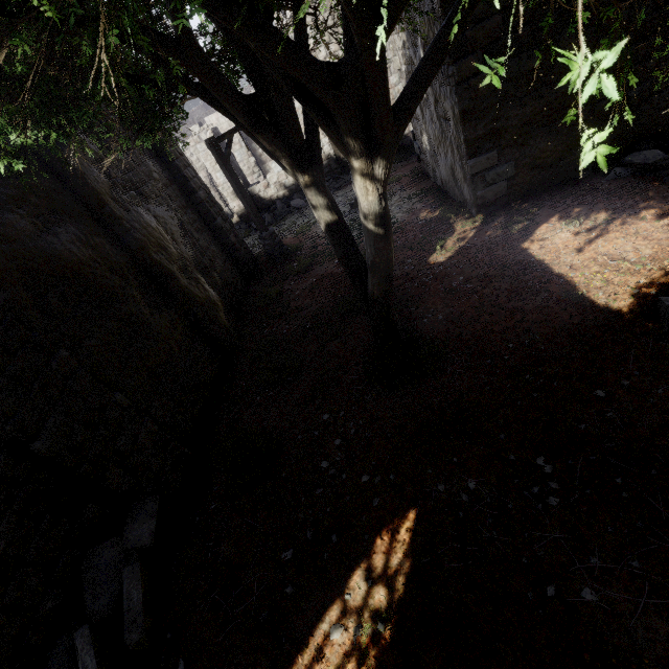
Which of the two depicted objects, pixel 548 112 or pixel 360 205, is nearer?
pixel 360 205

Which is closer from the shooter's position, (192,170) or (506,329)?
(506,329)

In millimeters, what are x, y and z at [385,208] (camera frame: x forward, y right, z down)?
(4207, 638, -1584)

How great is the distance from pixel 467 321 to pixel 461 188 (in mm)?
5283

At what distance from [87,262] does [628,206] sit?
10837 millimetres

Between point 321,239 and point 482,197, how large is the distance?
6387 mm

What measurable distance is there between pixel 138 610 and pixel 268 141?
19.5 ft

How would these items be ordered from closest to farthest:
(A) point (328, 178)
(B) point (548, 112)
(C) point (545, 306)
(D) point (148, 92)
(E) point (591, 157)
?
(E) point (591, 157), (D) point (148, 92), (C) point (545, 306), (B) point (548, 112), (A) point (328, 178)

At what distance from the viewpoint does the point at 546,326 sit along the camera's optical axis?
18.4ft

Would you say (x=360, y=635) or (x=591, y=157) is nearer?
(x=591, y=157)

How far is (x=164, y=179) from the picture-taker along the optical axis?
10391 millimetres

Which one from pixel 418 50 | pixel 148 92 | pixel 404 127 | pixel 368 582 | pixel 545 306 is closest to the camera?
pixel 404 127

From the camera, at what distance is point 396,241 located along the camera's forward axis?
10.5 meters

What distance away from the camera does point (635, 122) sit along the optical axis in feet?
26.7

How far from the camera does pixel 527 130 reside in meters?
8.10

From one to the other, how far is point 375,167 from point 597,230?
5.82 metres

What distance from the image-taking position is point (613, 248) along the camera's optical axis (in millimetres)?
6316

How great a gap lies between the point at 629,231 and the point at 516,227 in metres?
2.19

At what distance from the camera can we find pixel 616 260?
6.01 m

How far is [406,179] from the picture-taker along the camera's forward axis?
1460cm

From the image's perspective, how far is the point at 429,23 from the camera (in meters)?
7.59

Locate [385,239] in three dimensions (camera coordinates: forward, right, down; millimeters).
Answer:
(4539, 688, -1284)

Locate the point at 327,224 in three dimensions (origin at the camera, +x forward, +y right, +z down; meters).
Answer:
(5.18, -0.11, -1.71)
